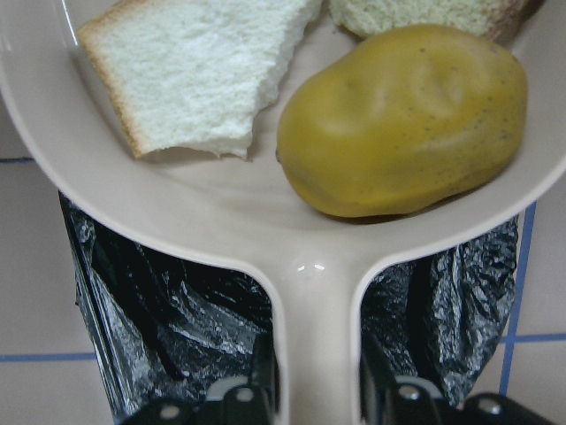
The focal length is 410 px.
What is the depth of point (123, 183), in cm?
17.4
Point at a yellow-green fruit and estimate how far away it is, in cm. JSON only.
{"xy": [413, 119], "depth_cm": 14.1}
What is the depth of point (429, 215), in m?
0.163
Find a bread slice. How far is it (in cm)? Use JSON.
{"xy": [189, 70], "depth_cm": 18.8}
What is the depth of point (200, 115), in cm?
19.2
